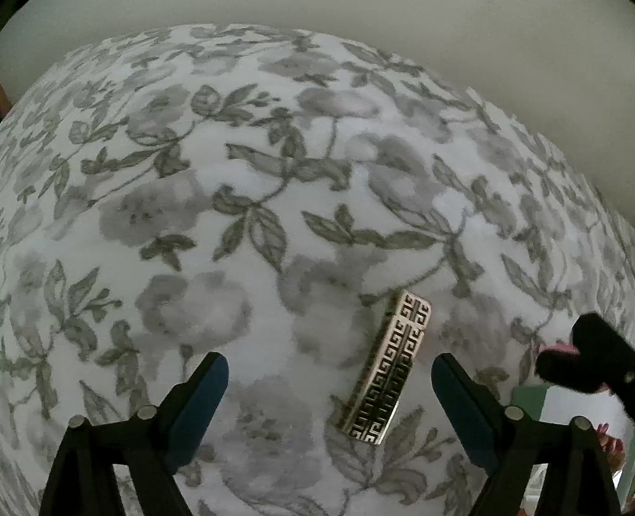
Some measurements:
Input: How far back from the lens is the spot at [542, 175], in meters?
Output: Looks like 0.215 meters.
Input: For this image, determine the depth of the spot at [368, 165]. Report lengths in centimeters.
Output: Roughly 17.6 centimeters from the viewpoint.
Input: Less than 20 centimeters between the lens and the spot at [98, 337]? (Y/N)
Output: Y
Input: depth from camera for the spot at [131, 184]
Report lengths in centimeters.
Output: Somewhere near 16.0 centimeters.
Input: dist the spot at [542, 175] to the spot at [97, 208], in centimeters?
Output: My estimate is 40.0 centimeters.
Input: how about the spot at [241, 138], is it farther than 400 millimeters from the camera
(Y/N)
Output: N
